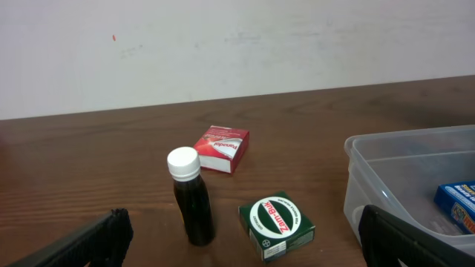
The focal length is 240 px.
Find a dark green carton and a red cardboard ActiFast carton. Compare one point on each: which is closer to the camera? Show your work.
Dark green carton: at (279, 228), depth ~ 25.0 cm
Red cardboard ActiFast carton: at (220, 147), depth ~ 37.2 cm
Depths: 25.0 < 37.2
Closer: dark green carton
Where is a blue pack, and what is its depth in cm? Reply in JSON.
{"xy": [454, 199], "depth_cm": 26.1}
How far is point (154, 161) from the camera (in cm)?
41.1
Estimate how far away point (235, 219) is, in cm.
29.5
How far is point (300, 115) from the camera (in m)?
0.515
